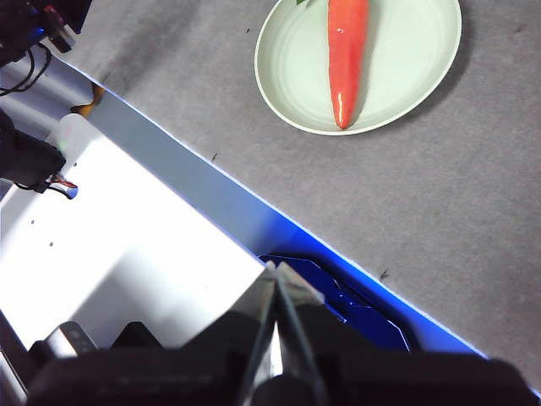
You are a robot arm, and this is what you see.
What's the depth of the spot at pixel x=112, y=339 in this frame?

40.9cm

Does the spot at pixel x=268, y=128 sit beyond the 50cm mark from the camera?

No

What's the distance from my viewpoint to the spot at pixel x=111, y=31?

53.2cm

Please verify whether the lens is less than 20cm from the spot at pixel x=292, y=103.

No

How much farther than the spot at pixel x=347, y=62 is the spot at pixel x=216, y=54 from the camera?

9.5cm

